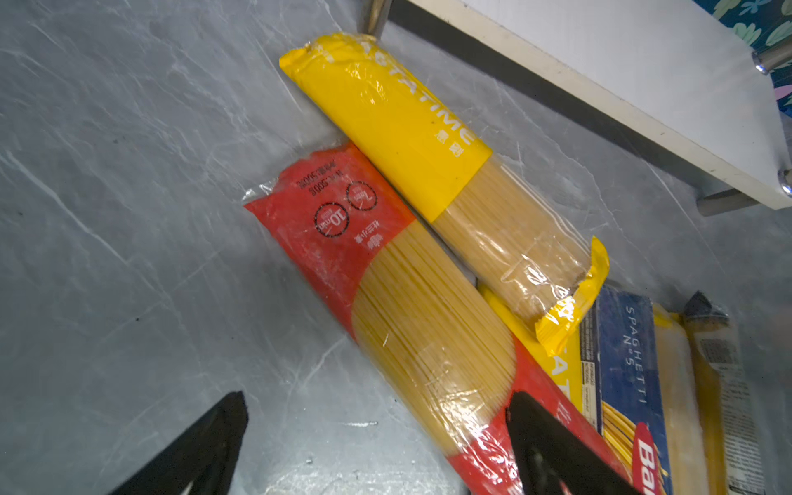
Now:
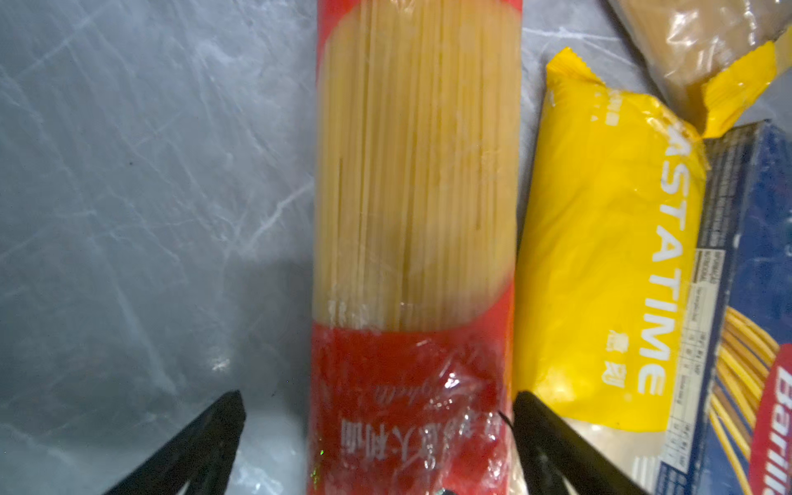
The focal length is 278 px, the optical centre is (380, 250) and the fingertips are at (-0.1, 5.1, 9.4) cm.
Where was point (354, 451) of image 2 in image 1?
out of view
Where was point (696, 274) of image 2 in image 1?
[583, 378]
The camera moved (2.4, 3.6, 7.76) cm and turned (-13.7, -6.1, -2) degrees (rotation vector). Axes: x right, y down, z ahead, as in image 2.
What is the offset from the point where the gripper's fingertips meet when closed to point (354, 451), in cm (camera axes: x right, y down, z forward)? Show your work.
Same point in image 1: out of view, so can't triangulate
Depth: about 8.9 cm
Right of the camera: about -0.8 cm
Down from the camera: about 6.1 cm
From the fingertips = (right, down, depth) - fingertips = (-0.8, 6.1, 8.9) - (-0.1, 5.1, 9.4) = (-0.7, 1.0, -0.5) cm
Between the fingers? yes
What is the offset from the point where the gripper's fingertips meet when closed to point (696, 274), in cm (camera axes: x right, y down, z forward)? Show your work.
Same point in image 1: (583, 378)
Lens distortion: small
Without the rotation = (583, 378) rotated by (13.7, 6.1, 2) degrees = (609, 319)
Disparity in x = 609 - 696 = -87 px
Pixels from centre = 609 - 380 = 229 px
Depth = (focal length * move right - pixels from centre * move ahead) / disparity = (278 * 2.4 - 229 * 7.76) / (-87) = (667.2 - 1777.04) / (-87) = -1109.84 / (-87) = 12.8 cm
Right of the camera: about 14.7 cm
Down from the camera: about 1.0 cm
From the fingertips = (right, down, depth) - fingertips = (14.7, 1.0, 12.8) - (-0.1, 5.1, 9.4) = (14.8, -4.1, 3.4) cm
Between the fingers? no
